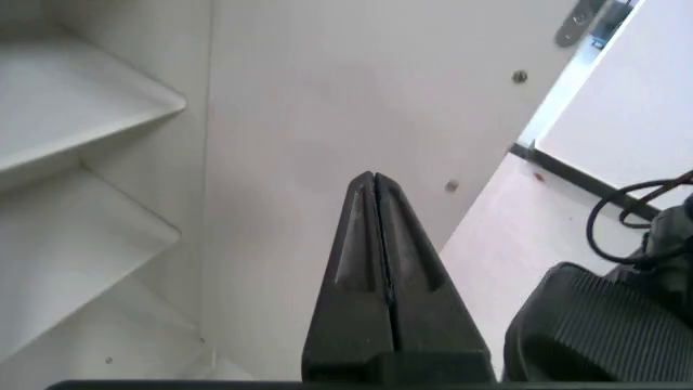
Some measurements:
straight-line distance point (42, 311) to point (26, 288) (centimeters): 2.4
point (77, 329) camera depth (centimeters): 39.4
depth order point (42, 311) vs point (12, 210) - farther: point (12, 210)
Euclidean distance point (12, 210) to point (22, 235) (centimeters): 3.2
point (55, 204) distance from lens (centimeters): 30.3
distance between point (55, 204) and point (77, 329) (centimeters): 17.7
